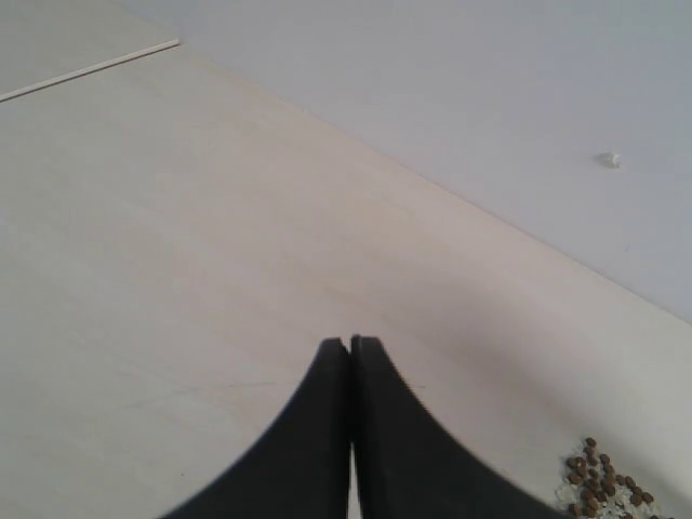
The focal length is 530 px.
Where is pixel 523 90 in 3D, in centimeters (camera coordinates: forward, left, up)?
(54.9, -18.4, 14.9)

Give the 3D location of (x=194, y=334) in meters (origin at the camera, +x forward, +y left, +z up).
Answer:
(0.337, 0.094, -0.063)

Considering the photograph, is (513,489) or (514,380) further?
(514,380)

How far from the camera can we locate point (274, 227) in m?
0.45

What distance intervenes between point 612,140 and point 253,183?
366 millimetres

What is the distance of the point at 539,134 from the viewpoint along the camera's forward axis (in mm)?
570

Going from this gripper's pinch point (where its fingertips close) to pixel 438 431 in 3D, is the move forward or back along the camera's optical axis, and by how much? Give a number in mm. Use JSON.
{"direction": "back", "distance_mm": 41}

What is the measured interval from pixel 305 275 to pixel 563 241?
35.9 cm

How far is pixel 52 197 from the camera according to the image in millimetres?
378

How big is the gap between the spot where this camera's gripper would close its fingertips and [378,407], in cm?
3.4

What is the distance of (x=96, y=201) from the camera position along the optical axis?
39.3cm

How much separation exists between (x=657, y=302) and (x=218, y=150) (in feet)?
1.74

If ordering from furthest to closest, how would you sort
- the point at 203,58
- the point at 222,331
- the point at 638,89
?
the point at 203,58
the point at 638,89
the point at 222,331

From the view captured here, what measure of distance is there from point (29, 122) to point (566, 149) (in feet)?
1.67

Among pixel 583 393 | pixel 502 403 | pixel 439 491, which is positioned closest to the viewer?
pixel 439 491

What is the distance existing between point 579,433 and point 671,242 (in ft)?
0.96

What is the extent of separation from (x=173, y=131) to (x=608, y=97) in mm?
423

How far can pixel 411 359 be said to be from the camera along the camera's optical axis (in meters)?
0.40

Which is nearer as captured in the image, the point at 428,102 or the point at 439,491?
the point at 439,491

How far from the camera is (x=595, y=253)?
2.060 feet

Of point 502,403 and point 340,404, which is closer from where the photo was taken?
point 340,404

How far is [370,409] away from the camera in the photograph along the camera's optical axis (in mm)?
86

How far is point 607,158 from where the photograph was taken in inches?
22.13

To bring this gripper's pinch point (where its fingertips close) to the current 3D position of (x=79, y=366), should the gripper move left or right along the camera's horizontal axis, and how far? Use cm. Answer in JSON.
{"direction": "left", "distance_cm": 14.5}

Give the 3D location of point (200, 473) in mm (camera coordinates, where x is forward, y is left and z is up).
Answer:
(274, 73, -121)

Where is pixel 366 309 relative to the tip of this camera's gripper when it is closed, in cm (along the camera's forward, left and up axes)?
(30.1, -1.6, -2.7)

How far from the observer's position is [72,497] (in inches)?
9.54
